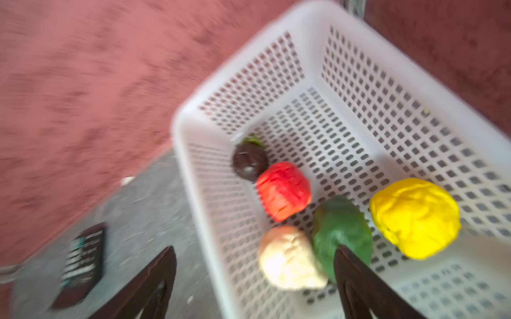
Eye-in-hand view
Looking at this image, would you say the red fruit at <283, 185> sits more than 3.5 inches from the gripper's fingertips in a direct line? Return JSON.
Answer: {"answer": true}
Given the yellow-green fruit at <414, 209>, is the red fruit at <283, 185> left or right of it in the image? Return JSON.
Answer: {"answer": "left"}
